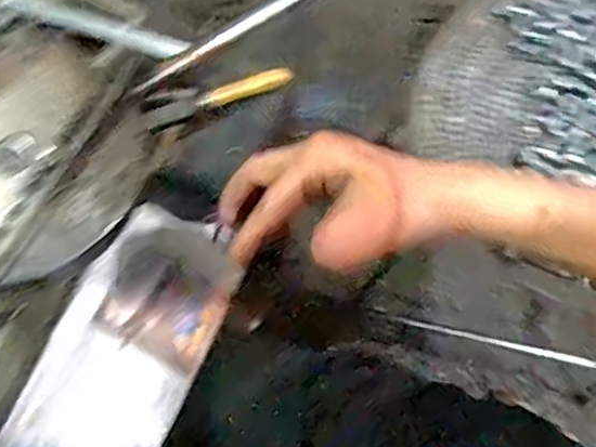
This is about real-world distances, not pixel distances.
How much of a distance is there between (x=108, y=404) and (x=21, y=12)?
1.295 ft

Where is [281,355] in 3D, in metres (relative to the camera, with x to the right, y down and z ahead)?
(-0.016, 0.119, 0.633)

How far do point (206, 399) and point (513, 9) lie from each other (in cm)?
52.3

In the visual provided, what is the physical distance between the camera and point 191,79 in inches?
25.25

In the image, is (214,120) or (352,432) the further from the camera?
(214,120)

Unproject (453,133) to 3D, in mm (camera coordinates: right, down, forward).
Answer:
(162, -94, 727)

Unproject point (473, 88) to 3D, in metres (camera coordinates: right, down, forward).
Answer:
(0.186, -0.145, 0.741)

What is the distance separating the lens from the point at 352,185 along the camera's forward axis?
0.34 metres

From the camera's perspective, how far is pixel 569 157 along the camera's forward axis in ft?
2.30

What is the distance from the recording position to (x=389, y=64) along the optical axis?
744mm

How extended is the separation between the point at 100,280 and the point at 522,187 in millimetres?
341

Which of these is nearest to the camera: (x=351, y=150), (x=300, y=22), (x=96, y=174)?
(x=351, y=150)

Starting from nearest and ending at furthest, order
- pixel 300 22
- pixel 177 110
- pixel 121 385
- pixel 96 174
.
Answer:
pixel 96 174
pixel 121 385
pixel 177 110
pixel 300 22

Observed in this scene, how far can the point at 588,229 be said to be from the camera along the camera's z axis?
0.36m

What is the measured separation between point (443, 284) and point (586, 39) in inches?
13.86

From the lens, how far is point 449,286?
57.4cm

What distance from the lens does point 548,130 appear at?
28.45 inches

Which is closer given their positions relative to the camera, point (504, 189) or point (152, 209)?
point (504, 189)

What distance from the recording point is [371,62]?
750mm

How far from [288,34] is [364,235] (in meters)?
0.44

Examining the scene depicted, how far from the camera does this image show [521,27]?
29.69 inches

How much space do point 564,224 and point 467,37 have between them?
44.0cm

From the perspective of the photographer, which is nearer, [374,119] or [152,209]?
[152,209]
